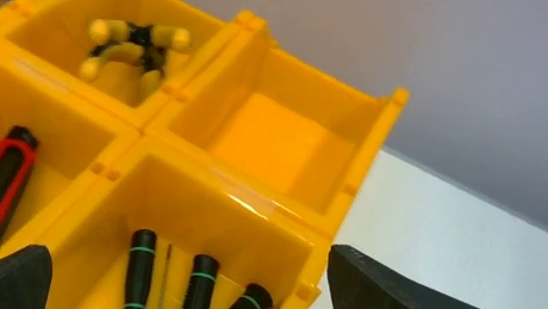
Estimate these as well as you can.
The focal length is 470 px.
depth of the green-handled screwdriver at (143, 240)
Give it in inches. Leave out the unit.
11.3
For the green-handled screwdriver at (143, 240), what's the left/right correction for the gripper, in inches?
left by 1.3
